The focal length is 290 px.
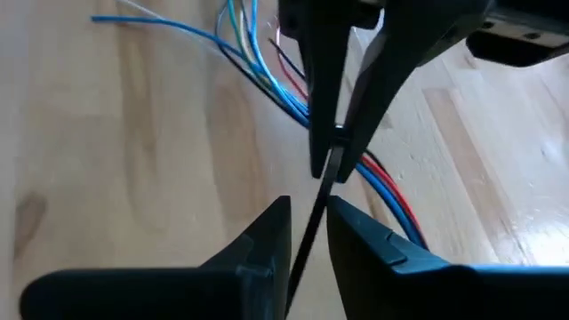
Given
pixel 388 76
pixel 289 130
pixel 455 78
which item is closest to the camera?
pixel 388 76

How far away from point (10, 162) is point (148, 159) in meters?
0.058

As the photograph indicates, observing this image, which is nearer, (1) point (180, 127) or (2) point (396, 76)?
(2) point (396, 76)

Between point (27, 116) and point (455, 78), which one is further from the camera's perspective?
point (455, 78)

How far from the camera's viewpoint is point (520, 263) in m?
0.199

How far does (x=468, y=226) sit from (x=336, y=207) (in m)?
0.158

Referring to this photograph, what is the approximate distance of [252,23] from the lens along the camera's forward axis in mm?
210

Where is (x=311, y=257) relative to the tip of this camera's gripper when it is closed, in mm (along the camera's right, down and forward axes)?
(4, 34, 48)

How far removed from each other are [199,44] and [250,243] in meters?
0.163

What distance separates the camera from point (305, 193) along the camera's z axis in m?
0.171

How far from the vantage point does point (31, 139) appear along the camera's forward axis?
13.8 cm

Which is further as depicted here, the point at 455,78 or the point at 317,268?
the point at 455,78

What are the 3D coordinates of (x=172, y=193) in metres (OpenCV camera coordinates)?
(-0.058, 0.017, 0.149)

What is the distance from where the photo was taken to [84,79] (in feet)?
0.515

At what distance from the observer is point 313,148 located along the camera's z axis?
117 millimetres

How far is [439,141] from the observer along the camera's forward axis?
0.726 ft

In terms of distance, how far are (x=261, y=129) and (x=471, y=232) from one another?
0.160 meters

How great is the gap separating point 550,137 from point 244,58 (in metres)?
0.291

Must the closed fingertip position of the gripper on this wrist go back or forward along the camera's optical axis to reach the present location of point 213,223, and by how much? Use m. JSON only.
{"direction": "forward", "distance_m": 0.040}

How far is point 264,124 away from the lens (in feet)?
0.594

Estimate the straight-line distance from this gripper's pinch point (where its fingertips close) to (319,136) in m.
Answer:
0.029

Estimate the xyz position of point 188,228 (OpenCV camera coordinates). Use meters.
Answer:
(-0.048, 0.034, 0.144)

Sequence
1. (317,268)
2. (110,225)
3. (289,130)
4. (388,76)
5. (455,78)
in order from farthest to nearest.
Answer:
(455,78)
(289,130)
(317,268)
(110,225)
(388,76)

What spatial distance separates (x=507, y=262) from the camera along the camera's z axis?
0.643ft

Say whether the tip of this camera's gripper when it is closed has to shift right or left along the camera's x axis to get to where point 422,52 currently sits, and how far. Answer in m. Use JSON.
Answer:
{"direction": "right", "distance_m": 0.040}

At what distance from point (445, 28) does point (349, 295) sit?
9.4 centimetres

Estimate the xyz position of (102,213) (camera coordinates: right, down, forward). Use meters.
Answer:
(-0.086, 0.025, 0.135)
